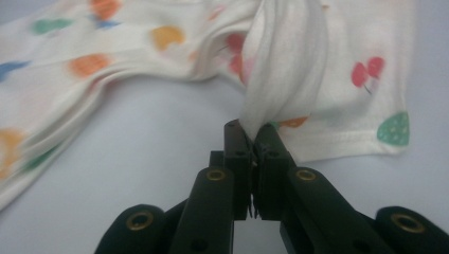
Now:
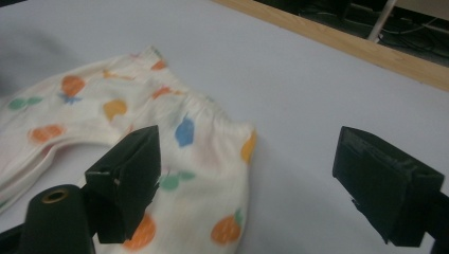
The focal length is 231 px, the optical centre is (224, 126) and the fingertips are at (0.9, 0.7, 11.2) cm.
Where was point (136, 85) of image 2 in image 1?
[190, 6]
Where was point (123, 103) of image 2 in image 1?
[177, 29]
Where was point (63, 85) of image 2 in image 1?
[93, 4]
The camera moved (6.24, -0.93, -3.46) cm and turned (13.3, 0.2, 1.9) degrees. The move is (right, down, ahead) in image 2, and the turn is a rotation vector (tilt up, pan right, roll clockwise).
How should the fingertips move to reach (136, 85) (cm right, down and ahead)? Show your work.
Match in image 1: (190, 6)
Lens distortion: small
Without the rotation = (190, 6) rotated by (-13.3, -0.2, -1.9) degrees = (189, 69)
Disparity in x = 189 - 136 = 53 px
Pixels from centre = 189 - 224 = -35 px
Depth = (focal length * move right - pixels from centre * move ahead) / disparity = (231 * 6.24 - (-35) * (-3.46)) / 53 = (1441.44 - 121.1) / 53 = 1320.34 / 53 = 24.9 cm
Right of the camera = (x - centre x) * depth / focal length = (136 - 224) * 24.9 / 231 = -9.5 cm
Down from the camera = (y - centre y) * depth / focal length = (85 - 126) * 24.9 / 231 = -4.4 cm
Offset = (right, down, depth) - fingertips = (-9.5, -4.4, 24.9) - (0.9, 0.7, 11.2) = (-10.4, -5.1, 13.7) cm
Between the fingers? no
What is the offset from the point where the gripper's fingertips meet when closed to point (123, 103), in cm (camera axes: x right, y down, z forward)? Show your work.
Match in image 1: (177, 29)
Lens distortion: small
Without the rotation = (177, 29) rotated by (-13.3, -0.2, -1.9) degrees = (177, 89)
Disparity in x = 177 - 123 = 54 px
Pixels from centre = 177 - 224 = -47 px
Depth = (focal length * move right - pixels from centre * move ahead) / disparity = (231 * 6.24 - (-47) * (-3.46)) / 54 = (1441.44 - 162.62) / 54 = 1278.82 / 54 = 23.7 cm
Right of the camera = (x - centre x) * depth / focal length = (123 - 224) * 23.7 / 231 = -10.4 cm
Down from the camera = (y - centre y) * depth / focal length = (103 - 126) * 23.7 / 231 = -2.4 cm
Offset = (right, down, depth) - fingertips = (-10.4, -2.4, 23.7) - (0.9, 0.7, 11.2) = (-11.3, -3.1, 12.5) cm
Between the fingers? no
